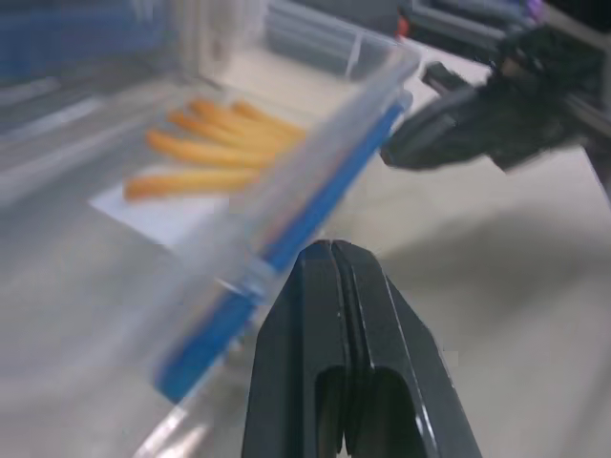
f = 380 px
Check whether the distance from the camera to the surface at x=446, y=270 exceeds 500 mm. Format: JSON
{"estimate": false}
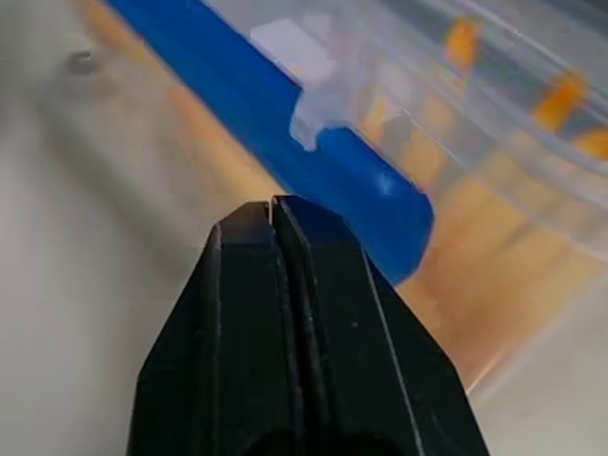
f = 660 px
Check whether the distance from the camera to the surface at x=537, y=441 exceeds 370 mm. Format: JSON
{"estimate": false}
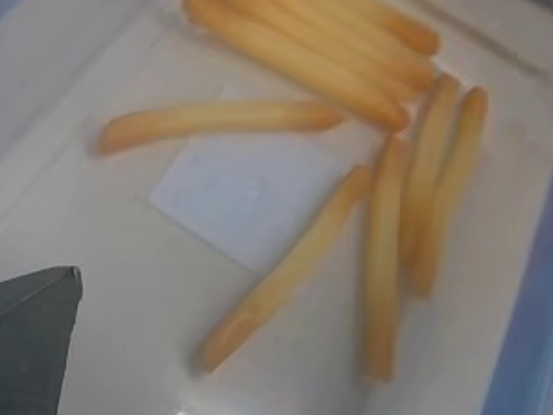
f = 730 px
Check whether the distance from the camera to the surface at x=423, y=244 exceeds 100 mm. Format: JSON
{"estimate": true}
